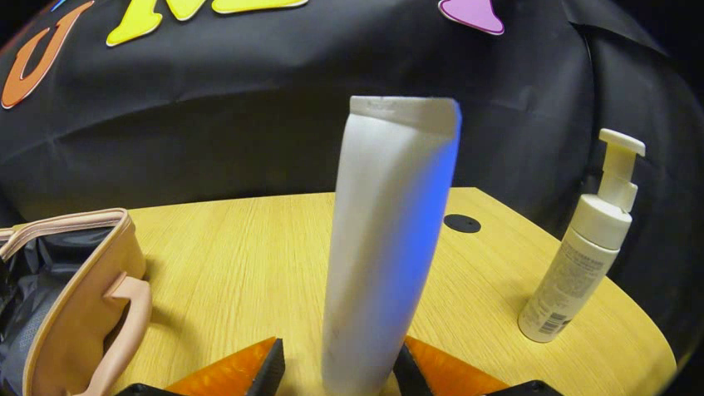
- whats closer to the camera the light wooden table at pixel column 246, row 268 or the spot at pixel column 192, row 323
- The spot at pixel column 192, row 323, I think.
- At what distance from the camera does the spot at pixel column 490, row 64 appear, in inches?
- Around 14.0 inches.
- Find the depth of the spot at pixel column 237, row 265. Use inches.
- 8.8 inches or so.
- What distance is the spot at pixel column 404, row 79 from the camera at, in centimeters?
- The camera is 34.9 centimeters from the spot at pixel column 404, row 79.
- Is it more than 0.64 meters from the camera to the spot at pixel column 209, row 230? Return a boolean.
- false
